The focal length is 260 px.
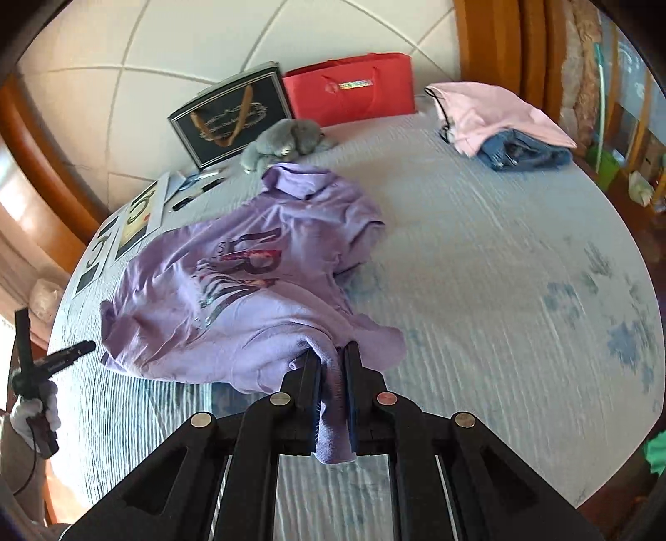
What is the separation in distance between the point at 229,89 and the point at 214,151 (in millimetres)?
166

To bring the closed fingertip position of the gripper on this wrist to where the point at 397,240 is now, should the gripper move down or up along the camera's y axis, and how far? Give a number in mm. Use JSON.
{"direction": "up", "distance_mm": 88}

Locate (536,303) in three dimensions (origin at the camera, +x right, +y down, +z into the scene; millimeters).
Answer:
(224, 22, 212)

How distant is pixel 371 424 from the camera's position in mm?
69

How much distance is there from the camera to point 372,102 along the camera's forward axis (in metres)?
0.456

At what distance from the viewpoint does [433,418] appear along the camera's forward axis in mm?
70

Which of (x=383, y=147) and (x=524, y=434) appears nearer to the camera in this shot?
(x=524, y=434)

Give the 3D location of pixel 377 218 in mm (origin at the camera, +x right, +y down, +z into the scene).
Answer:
(58, -80, 308)

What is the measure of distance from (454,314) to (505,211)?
0.181m

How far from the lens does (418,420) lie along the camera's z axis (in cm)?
6.4

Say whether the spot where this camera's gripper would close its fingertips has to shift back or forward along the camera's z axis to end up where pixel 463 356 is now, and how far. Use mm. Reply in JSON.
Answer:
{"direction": "forward", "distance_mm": 82}

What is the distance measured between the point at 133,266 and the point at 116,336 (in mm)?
153

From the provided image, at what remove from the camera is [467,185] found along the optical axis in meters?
0.322

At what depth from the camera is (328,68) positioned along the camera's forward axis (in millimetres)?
388

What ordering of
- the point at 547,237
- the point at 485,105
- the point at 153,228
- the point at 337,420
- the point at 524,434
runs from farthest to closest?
the point at 153,228
the point at 485,105
the point at 547,237
the point at 524,434
the point at 337,420

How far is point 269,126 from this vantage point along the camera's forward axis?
50.7 centimetres

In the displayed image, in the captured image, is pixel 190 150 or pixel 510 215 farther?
pixel 190 150

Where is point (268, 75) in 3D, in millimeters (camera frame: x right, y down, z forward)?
(-132, -440, 400)

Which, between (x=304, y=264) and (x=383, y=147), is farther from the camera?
(x=383, y=147)

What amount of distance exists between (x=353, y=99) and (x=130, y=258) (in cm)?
61.0

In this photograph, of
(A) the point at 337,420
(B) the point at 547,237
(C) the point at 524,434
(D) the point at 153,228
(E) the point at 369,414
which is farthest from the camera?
(D) the point at 153,228

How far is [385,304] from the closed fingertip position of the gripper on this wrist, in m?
0.142

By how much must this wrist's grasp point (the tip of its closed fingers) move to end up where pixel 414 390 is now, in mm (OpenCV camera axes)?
(74, 60, 78)

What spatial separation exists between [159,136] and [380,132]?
75.0 centimetres

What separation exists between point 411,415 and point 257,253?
0.975ft

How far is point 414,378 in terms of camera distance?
214 millimetres

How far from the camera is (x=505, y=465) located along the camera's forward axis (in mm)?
43
